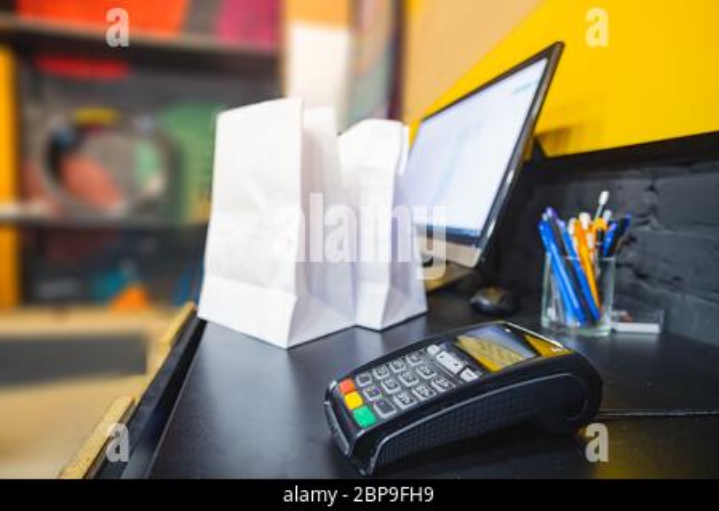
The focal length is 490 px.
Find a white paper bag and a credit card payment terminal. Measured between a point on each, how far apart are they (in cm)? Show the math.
White paper bag: at (272, 227), depth ≈ 53.6 cm
Credit card payment terminal: at (459, 393), depth ≈ 32.4 cm
Difference across the image ≈ 20.4 cm
Depth difference = 53.6 − 32.4 = 21.2 cm
Total distance = √(difference across the image² + depth difference²) = √(20.4² + 21.2²) = 29.4 cm
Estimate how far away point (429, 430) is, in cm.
31.7
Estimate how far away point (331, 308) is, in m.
0.556
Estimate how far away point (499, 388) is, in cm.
32.6
